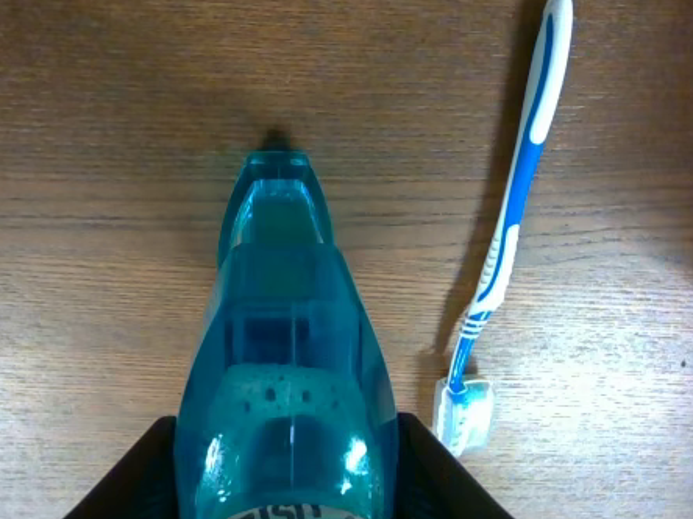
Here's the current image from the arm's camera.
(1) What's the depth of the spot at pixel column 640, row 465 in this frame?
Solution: Around 27.4 centimeters.
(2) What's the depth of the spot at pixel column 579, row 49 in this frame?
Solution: Around 19.0 centimeters.
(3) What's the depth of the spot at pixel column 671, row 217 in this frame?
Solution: Around 22.0 centimeters.
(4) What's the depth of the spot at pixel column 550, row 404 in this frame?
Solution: Around 25.1 centimeters.
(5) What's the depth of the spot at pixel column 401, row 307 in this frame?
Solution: Around 22.2 centimeters.
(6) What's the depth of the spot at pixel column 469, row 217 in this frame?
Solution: Around 20.9 centimeters.
